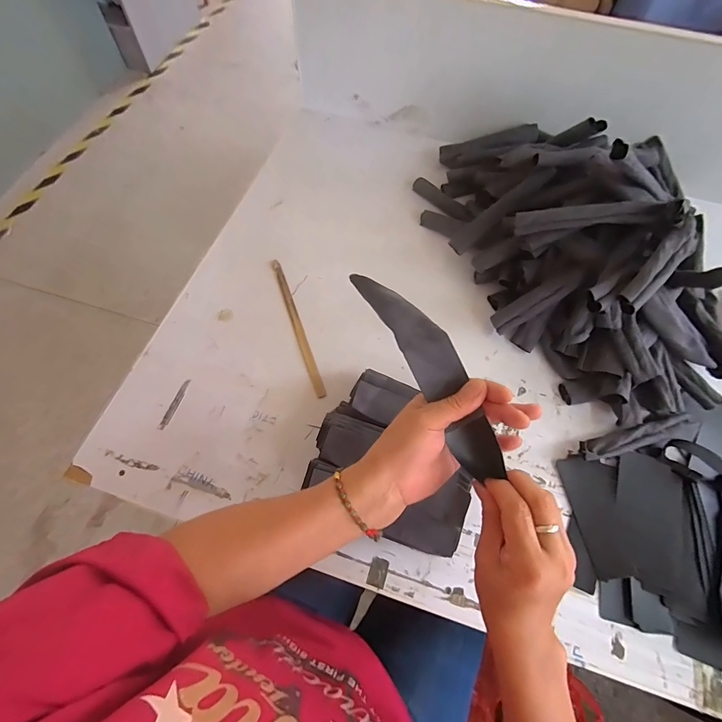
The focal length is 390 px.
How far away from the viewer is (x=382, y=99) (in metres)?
0.838

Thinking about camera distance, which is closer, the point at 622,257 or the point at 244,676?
the point at 244,676

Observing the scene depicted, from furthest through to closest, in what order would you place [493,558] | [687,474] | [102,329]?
1. [102,329]
2. [687,474]
3. [493,558]

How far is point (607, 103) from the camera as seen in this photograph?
0.839 metres

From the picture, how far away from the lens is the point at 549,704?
28.4 centimetres

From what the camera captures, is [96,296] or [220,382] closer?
[220,382]

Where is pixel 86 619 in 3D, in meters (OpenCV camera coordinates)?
(-0.177, 0.166, 0.250)

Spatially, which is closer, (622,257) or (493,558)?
(493,558)

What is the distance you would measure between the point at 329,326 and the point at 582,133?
19.47 inches

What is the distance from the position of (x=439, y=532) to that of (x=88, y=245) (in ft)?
6.473

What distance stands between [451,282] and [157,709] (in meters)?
0.628

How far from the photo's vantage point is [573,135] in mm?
613

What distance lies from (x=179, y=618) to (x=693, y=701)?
0.565 metres

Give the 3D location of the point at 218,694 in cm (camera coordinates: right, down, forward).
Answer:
(-8.7, 20.4, 23.8)

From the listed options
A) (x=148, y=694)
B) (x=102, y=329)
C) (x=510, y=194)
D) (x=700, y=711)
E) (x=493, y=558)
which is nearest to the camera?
(x=148, y=694)

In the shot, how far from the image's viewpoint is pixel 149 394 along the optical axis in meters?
0.571

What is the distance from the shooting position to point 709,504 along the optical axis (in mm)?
512

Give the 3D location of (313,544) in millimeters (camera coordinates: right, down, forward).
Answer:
(-40, 152, 322)

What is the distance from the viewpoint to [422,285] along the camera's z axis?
2.151 ft

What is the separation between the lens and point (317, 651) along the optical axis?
365 millimetres

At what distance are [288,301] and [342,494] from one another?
0.411 metres

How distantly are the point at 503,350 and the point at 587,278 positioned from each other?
0.518 feet

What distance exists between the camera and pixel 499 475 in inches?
12.76
